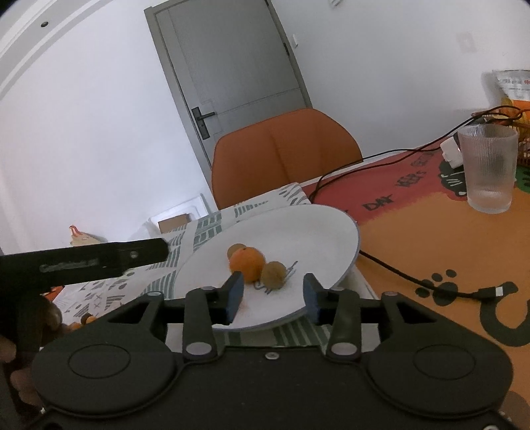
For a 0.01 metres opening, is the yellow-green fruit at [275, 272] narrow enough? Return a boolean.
false

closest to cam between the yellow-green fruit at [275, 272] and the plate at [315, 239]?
The nearer one is the yellow-green fruit.

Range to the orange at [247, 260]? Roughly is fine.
Somewhere near 26 centimetres.

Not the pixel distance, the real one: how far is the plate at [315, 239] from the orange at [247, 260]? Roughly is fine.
Approximately 8 centimetres.

